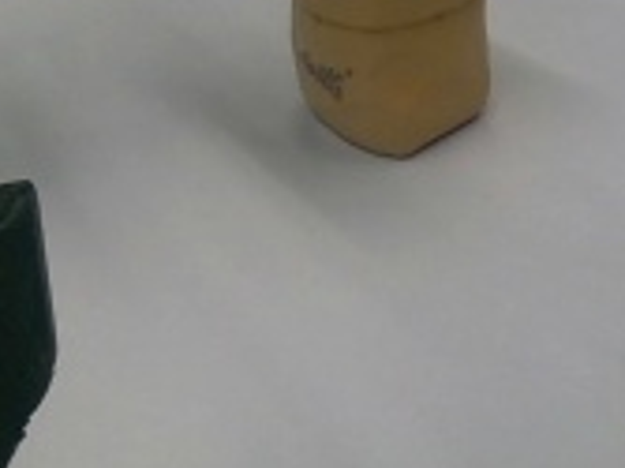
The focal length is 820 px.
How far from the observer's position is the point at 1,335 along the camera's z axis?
8.0 cm

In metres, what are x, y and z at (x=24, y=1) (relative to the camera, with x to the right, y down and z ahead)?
(-0.175, -0.142, 0.495)

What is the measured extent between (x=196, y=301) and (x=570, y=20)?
9.01 inches

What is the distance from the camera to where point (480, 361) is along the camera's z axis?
244 millimetres

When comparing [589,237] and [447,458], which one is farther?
[589,237]

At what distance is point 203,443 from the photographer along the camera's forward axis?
0.788 ft

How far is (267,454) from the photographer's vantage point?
23.4 cm

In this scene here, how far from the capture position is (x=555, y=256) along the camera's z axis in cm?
27.0

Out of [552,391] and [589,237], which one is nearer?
[552,391]

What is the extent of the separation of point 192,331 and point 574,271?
0.126 m

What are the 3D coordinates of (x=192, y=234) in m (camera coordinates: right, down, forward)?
(-0.044, -0.001, 0.309)

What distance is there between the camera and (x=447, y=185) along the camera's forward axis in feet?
1.003

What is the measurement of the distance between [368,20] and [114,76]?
0.172 metres

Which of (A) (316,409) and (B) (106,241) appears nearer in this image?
(A) (316,409)

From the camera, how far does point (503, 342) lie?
248mm

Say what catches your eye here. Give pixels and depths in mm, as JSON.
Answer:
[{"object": "cup wall", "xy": [327, 76], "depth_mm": 313}]

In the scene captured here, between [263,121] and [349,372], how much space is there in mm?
145

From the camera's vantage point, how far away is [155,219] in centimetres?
31.9
